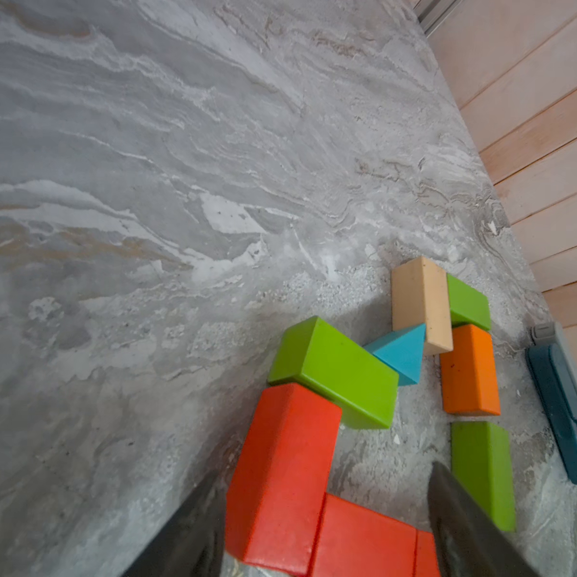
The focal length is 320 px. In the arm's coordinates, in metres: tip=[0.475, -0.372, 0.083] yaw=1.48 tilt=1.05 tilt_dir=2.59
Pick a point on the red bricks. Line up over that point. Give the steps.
Red bricks: at (283, 469)
Spot straight below the gripper: (274, 472)
Error right in the image ≈ 0.004 m
Error up in the image ≈ 0.001 m
Image right, in the arm's axes = (cos(yaw), sin(yaw)) = (cos(1.48), sin(1.48)) = (0.091, 0.996)
Image up, in the arm's axes = (-sin(yaw), cos(yaw)) = (-0.996, 0.091)
Move = error right × image right + error up × image up = 0.004 × (0.091, 0.996) + 0.001 × (-0.996, 0.091) = (-0.001, 0.004) m
Goal = tip + move = (0.475, -0.372) + (-0.001, 0.004) = (0.474, -0.368) m
Distance to move = √((-0.001)² + 0.004²) = 0.004 m
Lined up before moving (within 0.02 m)? 0.004 < 0.02, so yes
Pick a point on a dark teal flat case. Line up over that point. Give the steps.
Dark teal flat case: at (561, 402)
Spot straight below the gripper: (274, 472)
Error right in the image ≈ 0.350 m
Error up in the image ≈ 0.048 m
Image right, in the arm's axes = (cos(yaw), sin(yaw)) = (cos(1.48), sin(1.48)) = (0.091, 0.996)
Image up, in the arm's axes = (-sin(yaw), cos(yaw)) = (-0.996, 0.091)
Move = error right × image right + error up × image up = 0.350 × (0.091, 0.996) + 0.048 × (-0.996, 0.091) = (-0.016, 0.353) m
Goal = tip + move = (0.475, -0.372) + (-0.016, 0.353) = (0.459, -0.019) m
Distance to move = √((-0.016)² + 0.353²) = 0.353 m
Lined up before moving (within 0.02 m)? 0.353 ≥ 0.02, so no
